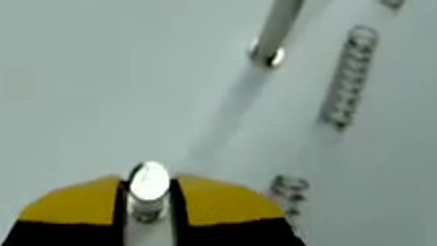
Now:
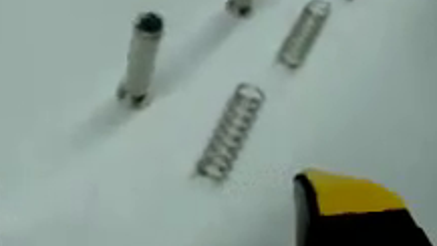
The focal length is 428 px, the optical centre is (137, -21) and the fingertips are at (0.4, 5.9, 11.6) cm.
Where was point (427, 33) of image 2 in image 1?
out of view
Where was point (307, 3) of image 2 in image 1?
[349, 30]
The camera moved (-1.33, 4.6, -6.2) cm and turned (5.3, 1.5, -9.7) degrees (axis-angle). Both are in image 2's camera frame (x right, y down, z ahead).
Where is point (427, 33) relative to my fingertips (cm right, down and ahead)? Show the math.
In image 1: out of view, so can't triangulate
Depth ≈ 26.1 cm
Right of the camera ≈ 21.4 cm
Down from the camera ≈ 3.9 cm
From the fingertips = (right, down, depth) − fingertips = (21.4, 3.9, 26.1) − (0.4, 5.9, 11.6) = (21.0, -2.0, 14.5) cm
Between the fingers? no
